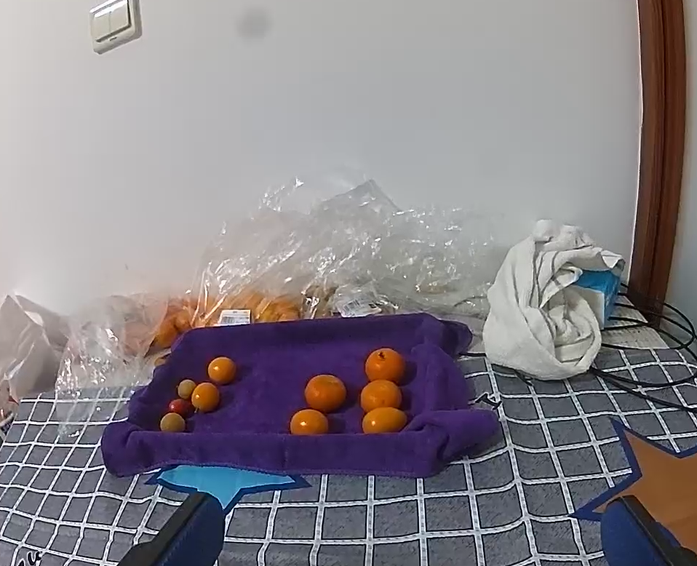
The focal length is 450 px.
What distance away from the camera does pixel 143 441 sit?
40.8cm

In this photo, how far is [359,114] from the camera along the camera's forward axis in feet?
2.021

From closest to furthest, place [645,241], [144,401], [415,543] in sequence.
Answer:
1. [415,543]
2. [144,401]
3. [645,241]

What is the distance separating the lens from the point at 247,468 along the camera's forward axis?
1.291ft

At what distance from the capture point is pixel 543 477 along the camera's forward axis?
12.69 inches

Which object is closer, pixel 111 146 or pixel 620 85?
pixel 620 85

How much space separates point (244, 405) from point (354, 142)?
0.391 meters

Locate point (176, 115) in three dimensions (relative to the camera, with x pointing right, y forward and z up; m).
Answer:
(-0.270, 0.629, 0.268)

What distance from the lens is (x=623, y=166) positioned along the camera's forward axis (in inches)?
23.44

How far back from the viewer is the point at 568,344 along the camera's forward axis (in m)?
0.434

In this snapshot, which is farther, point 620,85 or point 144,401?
point 620,85

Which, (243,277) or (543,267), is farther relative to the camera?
(243,277)

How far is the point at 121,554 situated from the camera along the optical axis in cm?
31.4

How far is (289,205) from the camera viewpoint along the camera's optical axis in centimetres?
66.2

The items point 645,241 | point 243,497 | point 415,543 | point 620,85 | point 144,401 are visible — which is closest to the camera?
point 415,543

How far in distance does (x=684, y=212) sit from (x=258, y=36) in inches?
26.58

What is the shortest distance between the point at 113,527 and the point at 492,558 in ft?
1.143

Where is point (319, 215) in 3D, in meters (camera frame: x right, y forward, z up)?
(-0.044, 0.653, 0.099)

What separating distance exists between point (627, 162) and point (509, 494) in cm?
55.6

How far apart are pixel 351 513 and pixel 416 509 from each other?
0.182 feet

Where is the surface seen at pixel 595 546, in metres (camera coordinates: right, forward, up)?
(0.183, 0.253, -0.192)

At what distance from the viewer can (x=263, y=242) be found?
65.6cm

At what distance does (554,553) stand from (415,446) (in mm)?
148
